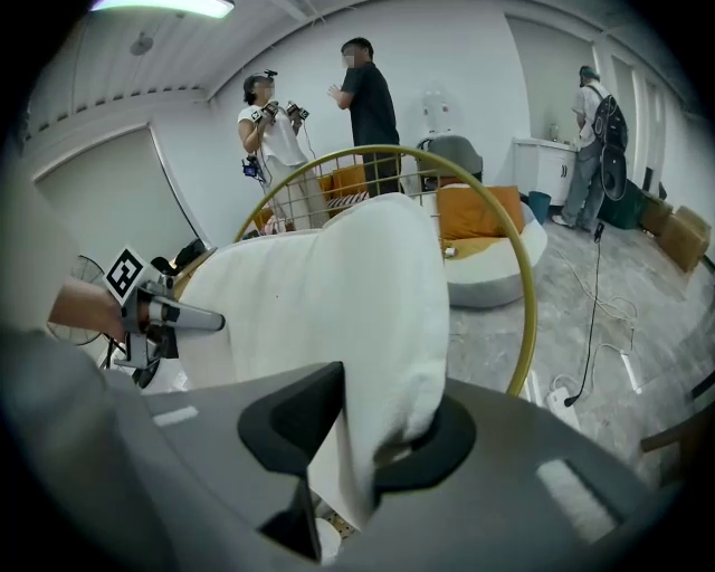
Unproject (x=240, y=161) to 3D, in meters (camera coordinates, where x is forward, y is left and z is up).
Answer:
(1.989, 1.917, 1.927)

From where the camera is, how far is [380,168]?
96.7 centimetres

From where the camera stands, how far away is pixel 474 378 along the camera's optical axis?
22.22 inches

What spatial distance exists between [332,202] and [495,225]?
1.57m

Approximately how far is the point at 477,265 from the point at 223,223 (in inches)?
124.00

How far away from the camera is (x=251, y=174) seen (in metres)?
1.11

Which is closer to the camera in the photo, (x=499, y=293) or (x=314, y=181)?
(x=499, y=293)

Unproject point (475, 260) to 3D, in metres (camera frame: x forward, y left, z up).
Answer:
(0.739, -0.559, 0.109)

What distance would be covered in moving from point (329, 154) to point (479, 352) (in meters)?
0.88

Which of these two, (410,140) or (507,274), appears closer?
(507,274)

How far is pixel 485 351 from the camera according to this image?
619mm

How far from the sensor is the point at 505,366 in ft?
1.76

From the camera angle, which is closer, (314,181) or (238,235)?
(238,235)

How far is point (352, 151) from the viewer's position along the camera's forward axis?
265 mm

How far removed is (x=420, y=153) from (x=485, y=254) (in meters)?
0.74

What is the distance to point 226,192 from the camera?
2.05 metres

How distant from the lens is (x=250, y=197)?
2.35m
